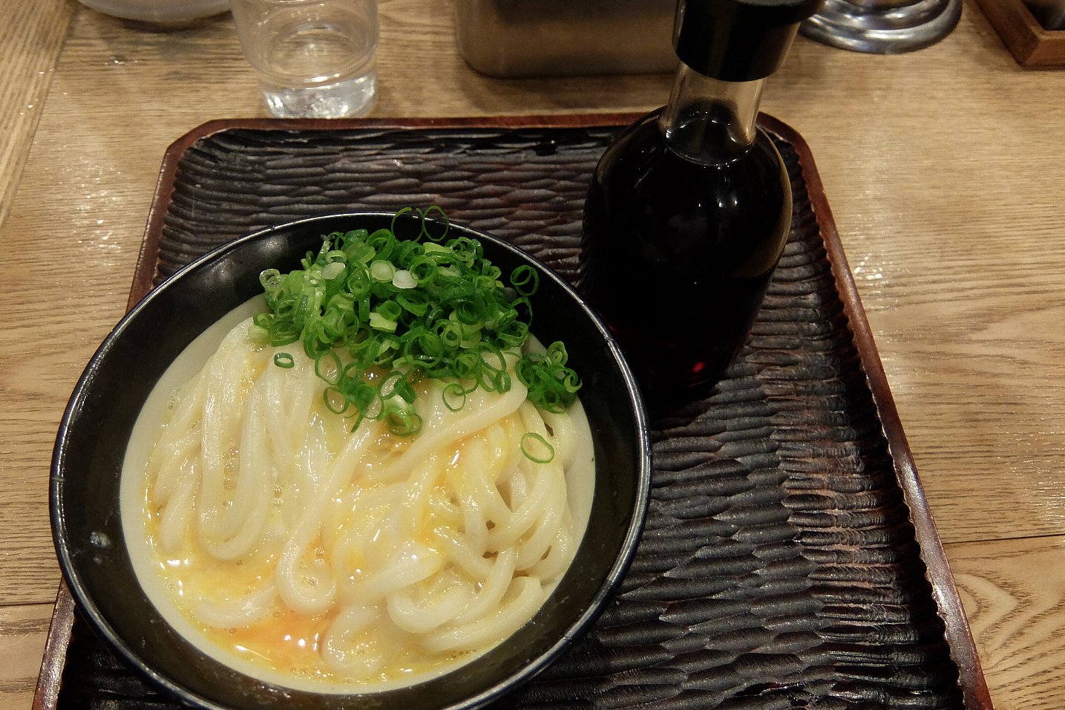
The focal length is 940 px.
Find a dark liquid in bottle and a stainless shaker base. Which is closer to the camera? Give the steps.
Dark liquid in bottle: pixel (682, 252), depth: about 29.8 cm
Stainless shaker base: pixel (888, 22), depth: about 51.4 cm
Depths: 29.8 < 51.4
Answer: dark liquid in bottle
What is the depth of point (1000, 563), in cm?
32.7
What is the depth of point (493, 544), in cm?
28.3
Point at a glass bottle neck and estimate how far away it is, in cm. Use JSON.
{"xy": [710, 116], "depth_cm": 29.4}
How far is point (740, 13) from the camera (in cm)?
24.7
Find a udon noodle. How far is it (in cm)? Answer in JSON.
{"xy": [346, 520], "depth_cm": 28.3}
